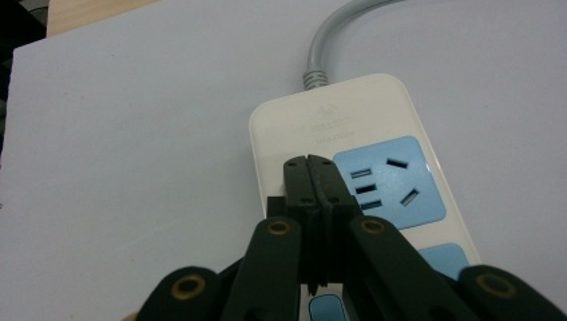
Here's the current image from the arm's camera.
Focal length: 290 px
Operator: How far are the spot at pixel <26, 149> and the power strip at <348, 126> from each other?
Robot: 19.7 cm
Operator: Estimate the distance between the camera and the power strip at <348, 126>.
Robot: 12.0 cm
Operator: Does the camera see the spot at pixel <62, 213> at a greater distance than the spot at pixel <309, 153>?
Robot: yes
Operator: how far apart the spot at pixel <309, 153> and the spot at pixel <62, 213>
Robot: 14.3 cm
